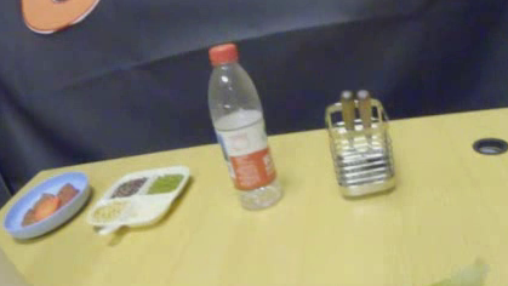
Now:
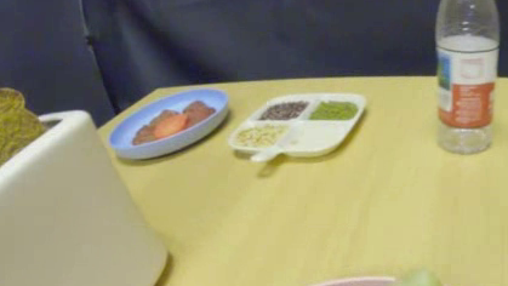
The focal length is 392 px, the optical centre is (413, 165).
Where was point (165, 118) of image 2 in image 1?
[44, 201]
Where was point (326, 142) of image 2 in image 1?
[156, 212]
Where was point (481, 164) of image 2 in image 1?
[271, 216]
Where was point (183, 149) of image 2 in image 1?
[58, 227]
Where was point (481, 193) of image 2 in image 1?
[263, 242]
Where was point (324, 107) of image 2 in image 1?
[159, 180]
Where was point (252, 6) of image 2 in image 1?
[106, 87]
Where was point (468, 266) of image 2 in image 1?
out of view
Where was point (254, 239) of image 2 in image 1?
out of view
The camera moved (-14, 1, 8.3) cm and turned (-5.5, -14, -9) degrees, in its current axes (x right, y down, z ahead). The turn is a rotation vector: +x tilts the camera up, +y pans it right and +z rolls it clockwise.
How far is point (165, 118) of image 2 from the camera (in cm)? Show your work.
In image 1: (44, 201)
Lens distortion: too large to triangulate
Estimated depth ≈ 51.8 cm
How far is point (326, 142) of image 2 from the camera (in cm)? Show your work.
In image 1: (156, 212)
Lens distortion: too large to triangulate
Estimated depth ≈ 43.7 cm
